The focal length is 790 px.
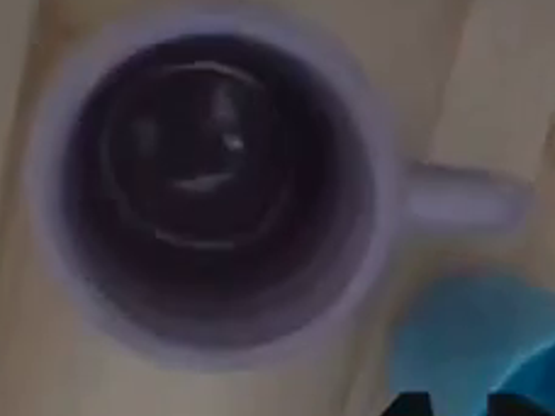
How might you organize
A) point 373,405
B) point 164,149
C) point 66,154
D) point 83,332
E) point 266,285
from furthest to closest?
1. point 373,405
2. point 83,332
3. point 164,149
4. point 266,285
5. point 66,154

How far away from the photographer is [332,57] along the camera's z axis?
17.9 cm

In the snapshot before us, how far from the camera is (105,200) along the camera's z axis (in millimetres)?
196

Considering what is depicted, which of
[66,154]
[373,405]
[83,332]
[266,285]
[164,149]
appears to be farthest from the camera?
[373,405]

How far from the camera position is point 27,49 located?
0.874 ft

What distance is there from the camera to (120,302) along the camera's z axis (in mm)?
181

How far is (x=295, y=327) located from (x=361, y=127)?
0.160 ft

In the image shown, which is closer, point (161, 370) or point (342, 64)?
point (342, 64)

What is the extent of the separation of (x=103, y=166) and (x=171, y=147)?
1.37 inches

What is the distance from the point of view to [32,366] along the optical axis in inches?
11.15

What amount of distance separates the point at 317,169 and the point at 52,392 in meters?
0.14

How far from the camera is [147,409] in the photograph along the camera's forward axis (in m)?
0.29

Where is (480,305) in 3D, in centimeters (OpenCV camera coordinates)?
(6.9, 3.3, 26.2)

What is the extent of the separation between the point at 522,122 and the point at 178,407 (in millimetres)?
167

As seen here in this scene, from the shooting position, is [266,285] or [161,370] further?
[161,370]

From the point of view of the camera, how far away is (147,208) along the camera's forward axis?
21.5 centimetres

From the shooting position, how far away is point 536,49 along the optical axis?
0.29m

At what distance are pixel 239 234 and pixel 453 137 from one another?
107 millimetres

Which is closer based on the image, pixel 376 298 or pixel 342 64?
pixel 342 64

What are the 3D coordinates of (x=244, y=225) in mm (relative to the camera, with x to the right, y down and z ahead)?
(-9, 5, 226)

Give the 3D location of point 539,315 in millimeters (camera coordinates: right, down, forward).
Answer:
(79, 32, 228)

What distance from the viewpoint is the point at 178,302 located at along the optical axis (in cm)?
19.1
